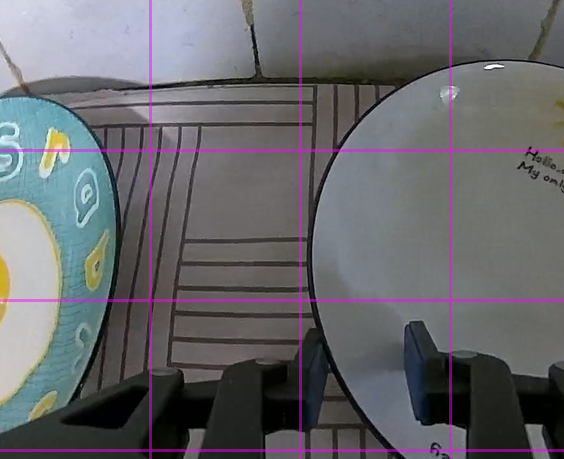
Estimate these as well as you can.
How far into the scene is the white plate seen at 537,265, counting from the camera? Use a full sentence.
The white plate seen at 537,265 sits 17.8 centimetres from the camera.
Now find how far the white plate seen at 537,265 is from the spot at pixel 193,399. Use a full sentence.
The 3D distance between the spot at pixel 193,399 and the white plate seen at 537,265 comes to 15.1 centimetres.
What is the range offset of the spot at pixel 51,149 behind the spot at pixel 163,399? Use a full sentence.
The extra depth of the spot at pixel 51,149 over the spot at pixel 163,399 is 13.1 centimetres.
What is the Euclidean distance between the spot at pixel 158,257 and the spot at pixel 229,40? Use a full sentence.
The direct distance between the spot at pixel 158,257 and the spot at pixel 229,40 works out to 10.6 centimetres.
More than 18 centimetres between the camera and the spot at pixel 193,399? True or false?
False.
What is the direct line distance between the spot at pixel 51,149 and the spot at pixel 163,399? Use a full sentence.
distance from the spot at pixel 51,149 to the spot at pixel 163,399 is roughly 17.5 centimetres
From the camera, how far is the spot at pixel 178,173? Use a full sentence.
From the lens, the spot at pixel 178,173 is about 22.5 centimetres away.
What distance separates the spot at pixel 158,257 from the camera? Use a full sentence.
Relative to the camera, the spot at pixel 158,257 sits at a depth of 20.8 centimetres.
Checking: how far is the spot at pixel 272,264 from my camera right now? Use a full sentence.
As far as I can tell, the spot at pixel 272,264 is 20.1 centimetres from the camera.
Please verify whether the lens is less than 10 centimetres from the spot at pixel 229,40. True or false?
False.
